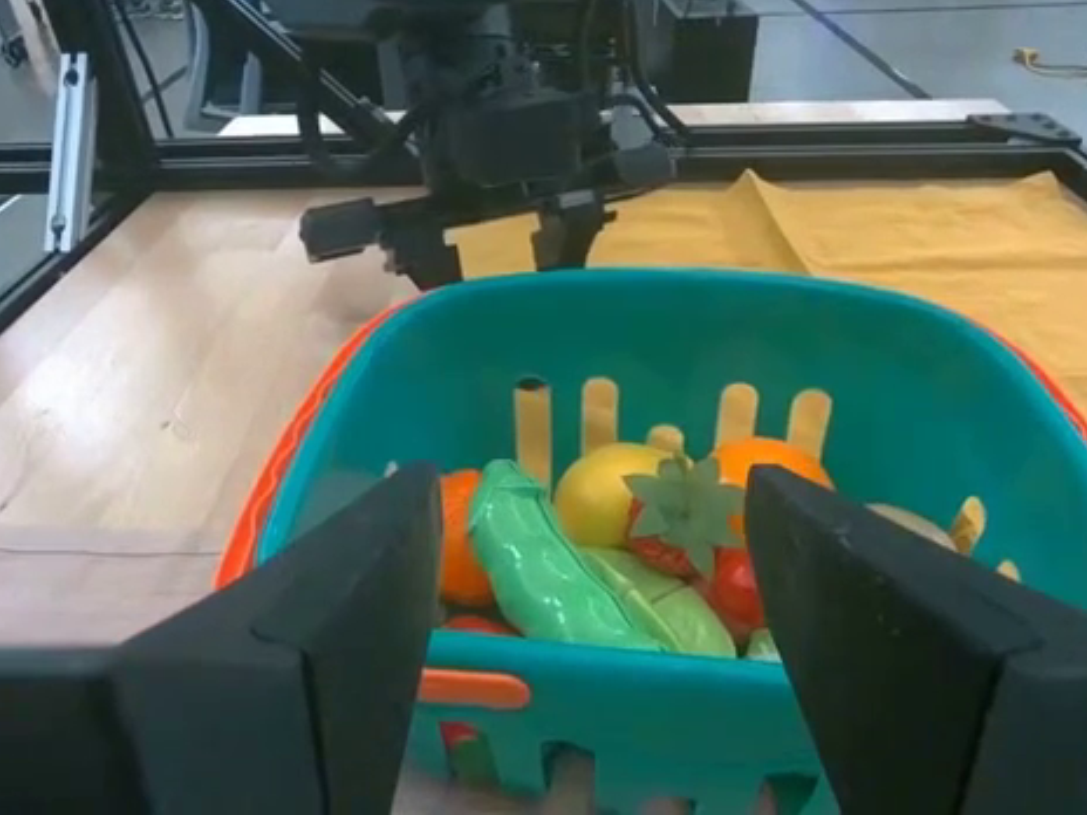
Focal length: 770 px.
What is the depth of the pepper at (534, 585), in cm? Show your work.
True size ≈ 2.8 cm
Edges: (503, 609), (580, 552)
Size in pixels = √((580 - 503)² + (609 - 552)²) = 96 px
Depth = focal length × true size / size in pixels = 770 × 2.8 / 96 = 22.5 cm
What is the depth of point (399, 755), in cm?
9.5
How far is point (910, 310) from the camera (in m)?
0.257
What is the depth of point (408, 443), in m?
0.278
